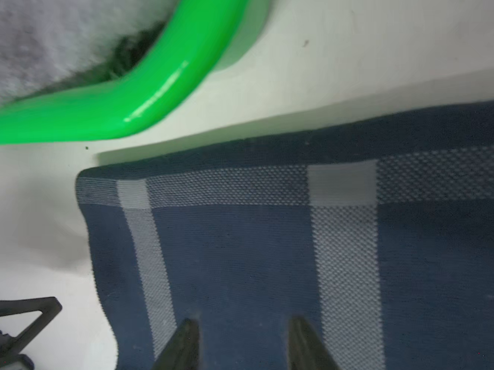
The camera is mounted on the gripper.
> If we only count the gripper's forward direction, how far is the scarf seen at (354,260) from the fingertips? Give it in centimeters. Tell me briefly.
About 4.1 cm, forward only.
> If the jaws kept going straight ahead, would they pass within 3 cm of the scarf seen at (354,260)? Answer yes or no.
no
